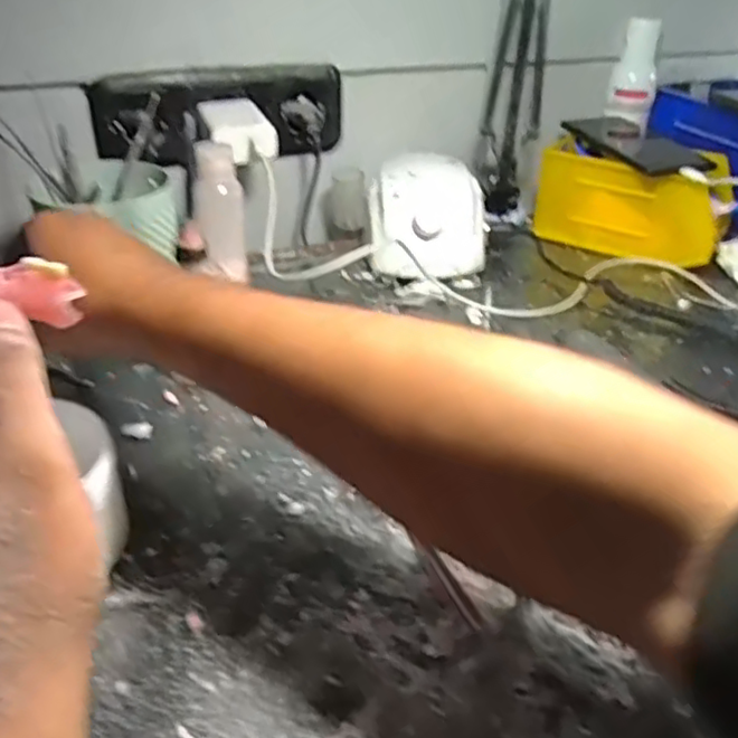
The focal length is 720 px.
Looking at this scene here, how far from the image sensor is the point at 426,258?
24.85 inches

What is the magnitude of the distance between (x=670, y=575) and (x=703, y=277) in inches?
20.73

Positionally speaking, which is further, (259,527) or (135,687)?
(259,527)

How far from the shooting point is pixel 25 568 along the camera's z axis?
0.641ft

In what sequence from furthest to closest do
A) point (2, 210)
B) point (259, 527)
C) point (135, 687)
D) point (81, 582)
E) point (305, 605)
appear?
point (2, 210), point (259, 527), point (305, 605), point (135, 687), point (81, 582)

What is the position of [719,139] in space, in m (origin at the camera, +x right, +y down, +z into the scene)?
(0.359, -0.235, 0.740)

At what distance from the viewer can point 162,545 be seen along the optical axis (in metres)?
0.372

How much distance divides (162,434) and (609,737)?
0.973 ft

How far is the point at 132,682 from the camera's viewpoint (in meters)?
0.308

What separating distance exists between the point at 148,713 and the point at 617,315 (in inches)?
18.67

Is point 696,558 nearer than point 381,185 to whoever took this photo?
Yes

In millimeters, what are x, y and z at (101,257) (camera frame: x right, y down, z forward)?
(-128, -53, 346)

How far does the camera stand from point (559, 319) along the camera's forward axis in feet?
1.929

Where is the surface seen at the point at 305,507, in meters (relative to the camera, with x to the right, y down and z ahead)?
(-0.035, 0.076, 0.399)

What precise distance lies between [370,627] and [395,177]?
0.438 m

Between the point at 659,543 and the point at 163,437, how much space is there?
12.47 inches

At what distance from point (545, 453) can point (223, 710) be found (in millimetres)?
177

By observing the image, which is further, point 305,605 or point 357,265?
point 357,265

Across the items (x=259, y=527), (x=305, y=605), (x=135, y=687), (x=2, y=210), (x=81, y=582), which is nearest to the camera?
(x=81, y=582)

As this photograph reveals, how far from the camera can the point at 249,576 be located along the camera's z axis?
35.8 centimetres

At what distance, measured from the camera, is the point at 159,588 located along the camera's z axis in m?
0.349

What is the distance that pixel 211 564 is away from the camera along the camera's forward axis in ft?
1.192

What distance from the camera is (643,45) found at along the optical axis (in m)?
0.747
